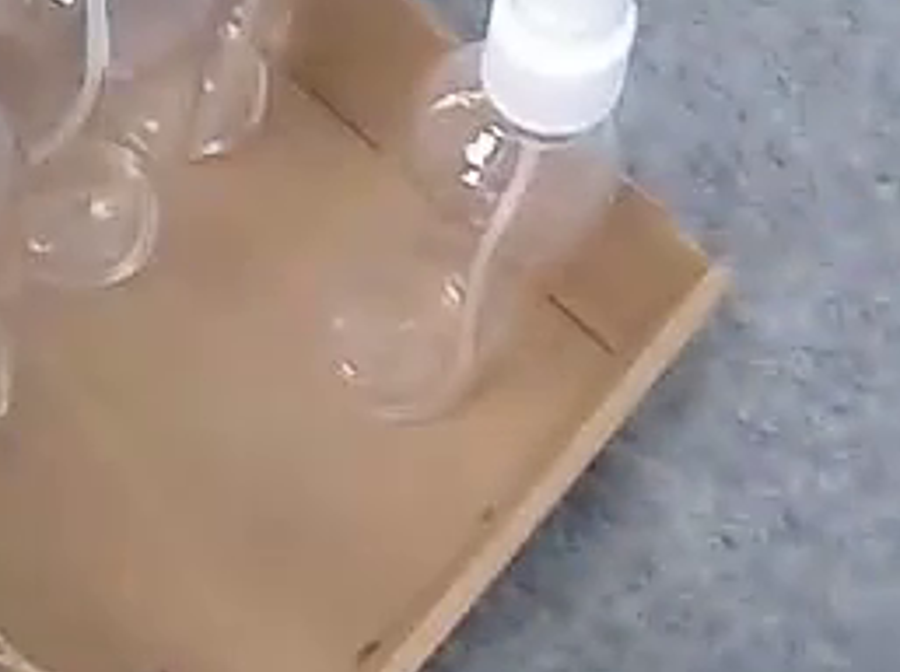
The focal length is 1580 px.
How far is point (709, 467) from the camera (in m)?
0.404
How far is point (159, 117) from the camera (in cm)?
37.1
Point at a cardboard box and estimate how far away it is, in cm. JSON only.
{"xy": [187, 505], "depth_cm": 35.6}
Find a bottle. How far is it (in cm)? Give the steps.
Position in the image: (516, 145)
Endpoints: (424, 98), (615, 193)
Apparent size = √((615 - 424)² + (193 - 98)²) = 213 px
Real size ≈ 3.8 cm
Depth = focal length × real size / apparent size = 1580 × 3.8 / 213 = 28.2 cm
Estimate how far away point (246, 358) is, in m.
0.378
